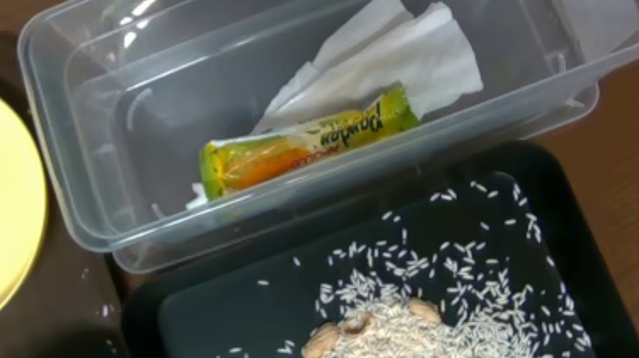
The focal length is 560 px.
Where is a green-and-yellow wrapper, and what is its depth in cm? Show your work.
Pixel: (242, 161)
Opposite edges: (201, 174), (408, 105)
Span in pixels = sqrt((408 - 201)**2 + (174 - 105)**2) = 218 px
Real span ~ 13.2 cm
Distance from the camera = focal length * real span / span in pixels = 560 * 13.2 / 218 = 33.9 cm
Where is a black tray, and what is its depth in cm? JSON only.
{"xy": [201, 312], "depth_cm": 35.6}
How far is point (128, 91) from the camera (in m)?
0.38
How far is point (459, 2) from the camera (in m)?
0.36
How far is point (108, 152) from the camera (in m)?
0.37
